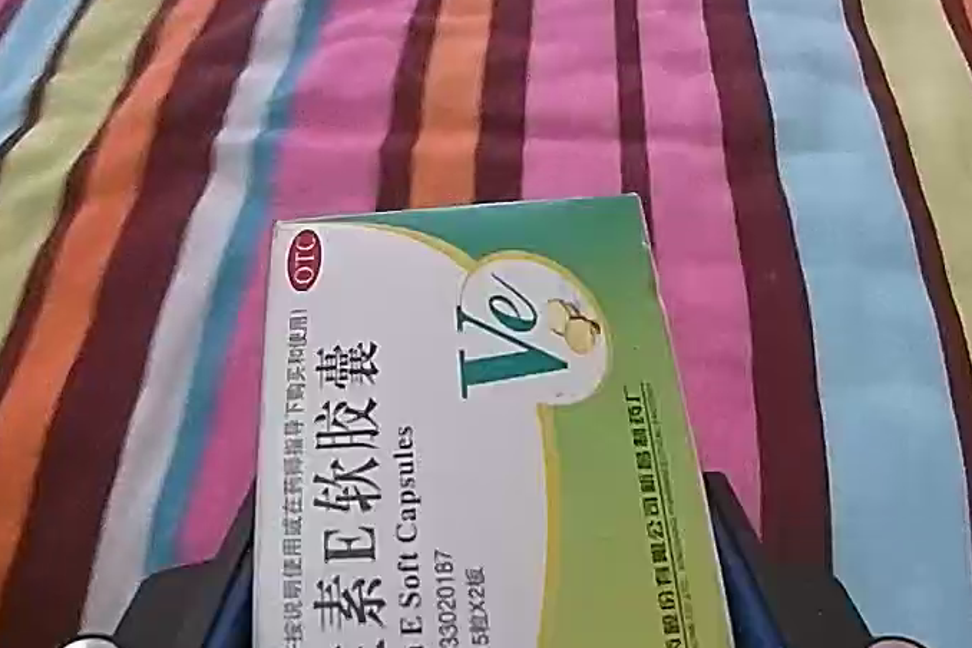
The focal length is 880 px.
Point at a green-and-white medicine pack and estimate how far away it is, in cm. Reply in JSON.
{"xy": [491, 595], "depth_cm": 8.8}
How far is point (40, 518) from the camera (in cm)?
18.1
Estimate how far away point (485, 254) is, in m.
0.11
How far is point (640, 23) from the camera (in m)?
0.26
